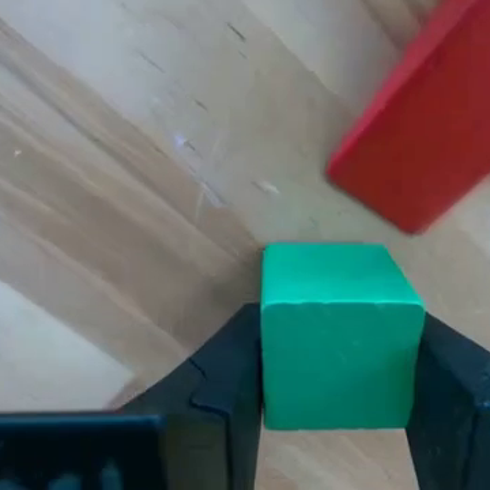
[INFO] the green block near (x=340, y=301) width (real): 30 mm.
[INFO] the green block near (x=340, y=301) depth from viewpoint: 81 mm.
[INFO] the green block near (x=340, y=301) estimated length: 42 mm.
